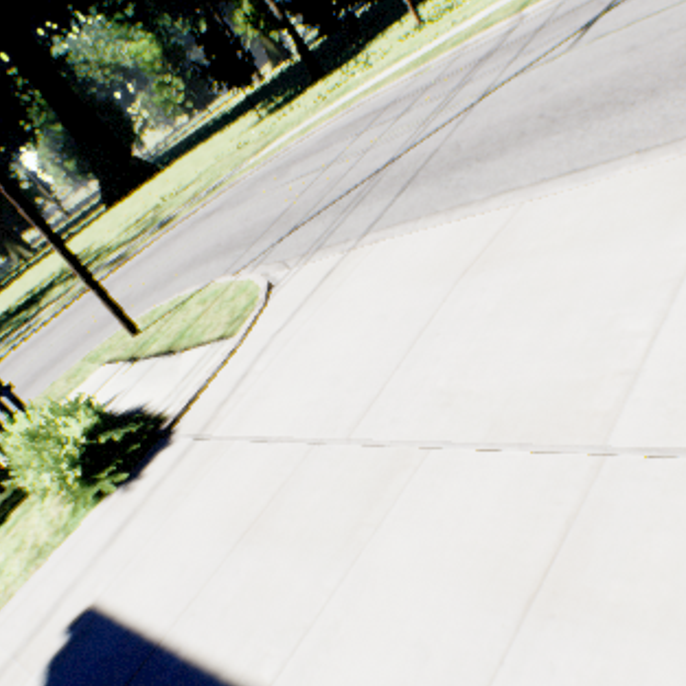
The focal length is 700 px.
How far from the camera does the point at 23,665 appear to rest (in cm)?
539

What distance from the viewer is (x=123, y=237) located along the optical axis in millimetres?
28897

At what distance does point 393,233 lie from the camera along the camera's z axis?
8608 millimetres

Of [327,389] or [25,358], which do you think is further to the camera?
[25,358]

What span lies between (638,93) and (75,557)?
7.40 metres

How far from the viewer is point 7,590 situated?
678 cm

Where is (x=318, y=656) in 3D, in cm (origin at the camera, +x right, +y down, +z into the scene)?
(-13, 168, 362)

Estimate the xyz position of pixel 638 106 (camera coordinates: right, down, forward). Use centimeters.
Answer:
(301, -237, 734)

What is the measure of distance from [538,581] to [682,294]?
6.94 feet

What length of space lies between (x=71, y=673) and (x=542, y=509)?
11.8 feet

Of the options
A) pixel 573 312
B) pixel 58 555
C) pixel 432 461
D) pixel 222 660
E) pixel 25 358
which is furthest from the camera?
pixel 25 358

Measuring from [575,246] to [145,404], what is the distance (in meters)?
5.54

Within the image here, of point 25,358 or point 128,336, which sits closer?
point 128,336

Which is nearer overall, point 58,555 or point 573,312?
point 573,312

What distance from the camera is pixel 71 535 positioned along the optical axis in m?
6.95

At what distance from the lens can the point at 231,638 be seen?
4164 millimetres

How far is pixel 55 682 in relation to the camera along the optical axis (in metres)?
4.90

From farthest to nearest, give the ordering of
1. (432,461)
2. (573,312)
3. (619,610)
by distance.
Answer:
(573,312) > (432,461) > (619,610)

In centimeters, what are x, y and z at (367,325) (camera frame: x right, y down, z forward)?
(23, -15, 674)

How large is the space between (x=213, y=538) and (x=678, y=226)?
4.03 meters

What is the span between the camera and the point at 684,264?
4.52 metres

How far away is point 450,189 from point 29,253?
234 ft

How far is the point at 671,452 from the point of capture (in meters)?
3.38
